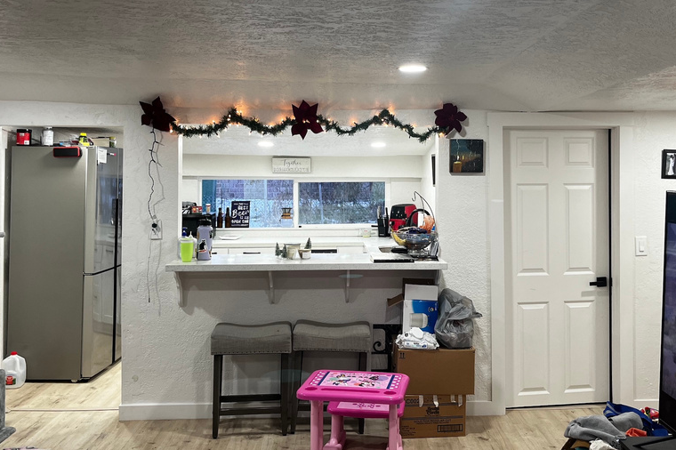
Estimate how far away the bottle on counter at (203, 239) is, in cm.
422.7
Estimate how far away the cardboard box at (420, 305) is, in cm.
419.5
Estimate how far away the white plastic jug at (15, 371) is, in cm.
450.0
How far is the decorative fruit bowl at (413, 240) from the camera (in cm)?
428.9
